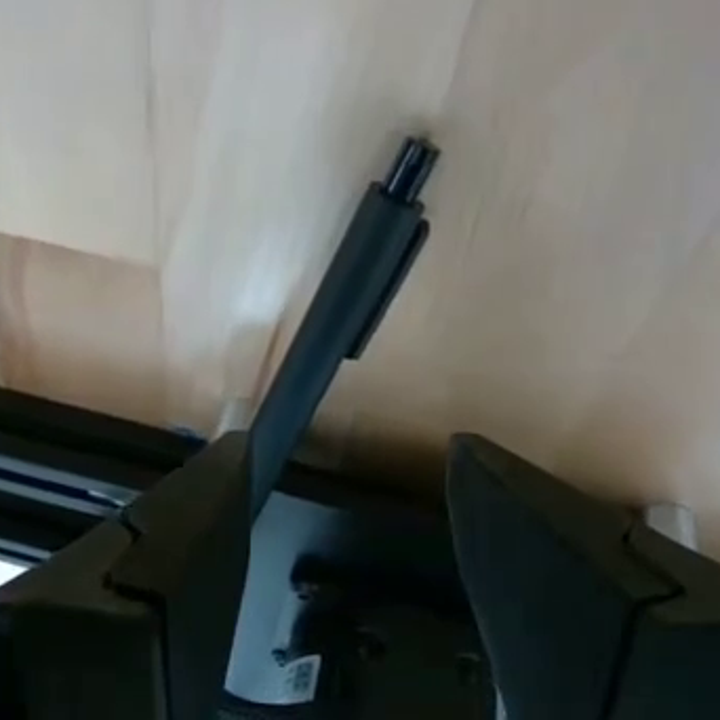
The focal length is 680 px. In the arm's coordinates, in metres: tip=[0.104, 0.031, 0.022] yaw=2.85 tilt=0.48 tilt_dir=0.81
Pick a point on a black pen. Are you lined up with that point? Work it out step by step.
Black pen: pixel (348, 310)
Going straight down, the gripper lands at: (382, 332)
Error right in the image ~ -0.006 m
Error up in the image ~ 0.007 m
Image right, in the arm's axes = (cos(yaw), sin(yaw)) = (cos(2.85), sin(2.85)) = (-0.958, 0.287)
Image up, in the arm's axes = (-sin(yaw), cos(yaw)) = (-0.287, -0.958)
Move = error right * image right + error up * image up = -0.006 * (-0.958, 0.287) + 0.007 * (-0.287, -0.958) = (0.004, -0.008) m
New position = tip + move = (0.104, 0.031) + (0.004, -0.008) = (0.108, 0.023) m
Length of the move = sqrt(0.004**2 + (-0.008)**2) = 0.009 m
Lined up (within 0.02 m)? 0.009 < 0.02, so yes
